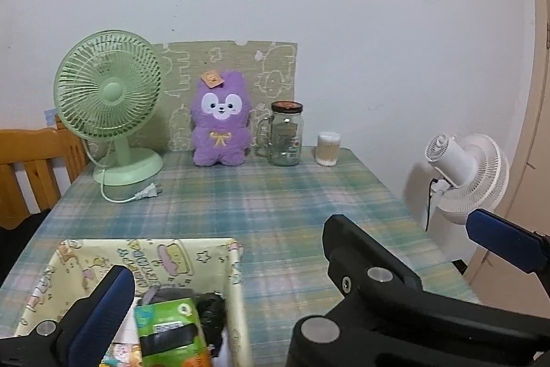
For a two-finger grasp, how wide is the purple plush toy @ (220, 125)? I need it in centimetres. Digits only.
13.2
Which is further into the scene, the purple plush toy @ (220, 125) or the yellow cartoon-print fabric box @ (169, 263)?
purple plush toy
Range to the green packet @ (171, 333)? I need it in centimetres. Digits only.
20.6
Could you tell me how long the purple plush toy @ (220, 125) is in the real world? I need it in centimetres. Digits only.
21.5
